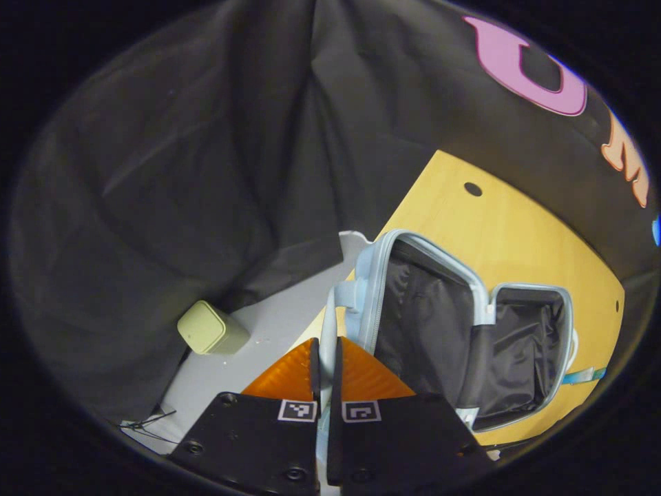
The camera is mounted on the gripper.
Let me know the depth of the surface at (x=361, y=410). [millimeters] 60 millimeters
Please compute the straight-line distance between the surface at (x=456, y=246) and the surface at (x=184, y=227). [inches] 23.8 inches
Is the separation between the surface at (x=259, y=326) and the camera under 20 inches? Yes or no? No
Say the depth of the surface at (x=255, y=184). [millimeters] 580 millimeters
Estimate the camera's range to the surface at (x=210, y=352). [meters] 0.675 meters
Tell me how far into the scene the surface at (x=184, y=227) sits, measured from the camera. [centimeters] 44.1 centimeters
